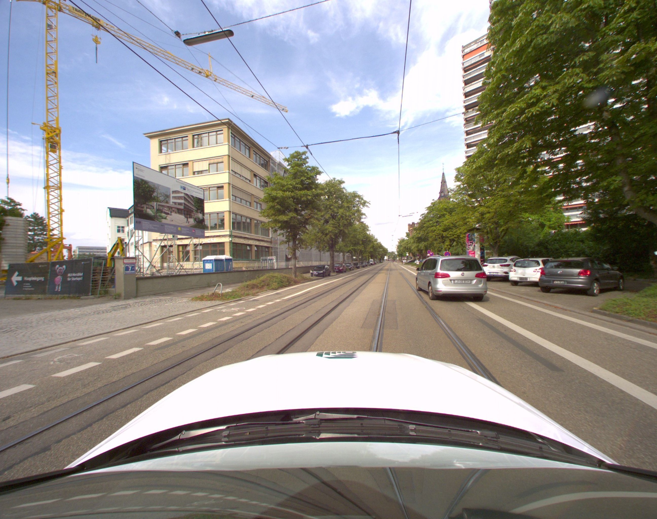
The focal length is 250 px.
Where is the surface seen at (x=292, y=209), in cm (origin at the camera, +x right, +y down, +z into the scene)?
(-345, -409, 2098)

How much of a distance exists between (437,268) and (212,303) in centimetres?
952

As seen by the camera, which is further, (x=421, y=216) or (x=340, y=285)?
(x=421, y=216)

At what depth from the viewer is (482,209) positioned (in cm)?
1762

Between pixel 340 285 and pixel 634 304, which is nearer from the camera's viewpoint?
pixel 634 304

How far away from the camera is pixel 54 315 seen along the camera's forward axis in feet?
27.6

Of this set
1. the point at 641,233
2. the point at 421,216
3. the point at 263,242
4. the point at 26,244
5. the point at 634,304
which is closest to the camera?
the point at 634,304

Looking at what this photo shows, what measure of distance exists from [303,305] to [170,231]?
11.0 m

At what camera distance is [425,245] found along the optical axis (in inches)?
2405

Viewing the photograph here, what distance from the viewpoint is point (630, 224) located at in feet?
38.7

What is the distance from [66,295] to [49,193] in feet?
75.6

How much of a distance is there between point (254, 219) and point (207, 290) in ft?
88.1

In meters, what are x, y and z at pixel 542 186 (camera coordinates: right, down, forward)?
(10.01, -3.39, 11.76)

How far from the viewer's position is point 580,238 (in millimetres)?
19436

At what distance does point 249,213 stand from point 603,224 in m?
37.6

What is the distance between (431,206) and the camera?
38.4m

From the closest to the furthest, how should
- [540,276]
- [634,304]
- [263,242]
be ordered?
[634,304] → [540,276] → [263,242]

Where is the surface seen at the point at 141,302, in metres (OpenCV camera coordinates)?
(-8.45, 1.93, 10.84)

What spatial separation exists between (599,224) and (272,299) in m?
17.8

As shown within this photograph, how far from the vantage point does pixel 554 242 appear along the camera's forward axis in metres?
20.0

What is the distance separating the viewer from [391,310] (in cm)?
752

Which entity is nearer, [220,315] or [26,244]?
[220,315]

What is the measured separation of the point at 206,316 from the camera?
25.7ft
